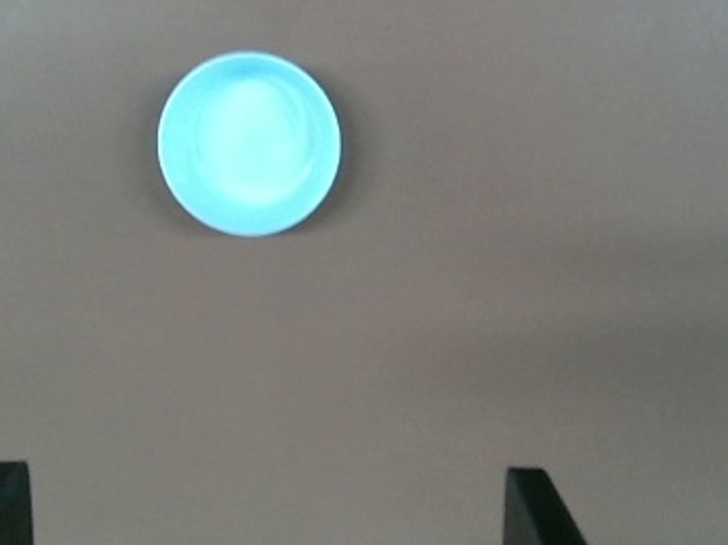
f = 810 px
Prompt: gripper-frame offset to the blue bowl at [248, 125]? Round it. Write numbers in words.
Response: Left: four centimetres, up: six centimetres, forward: forty-one centimetres

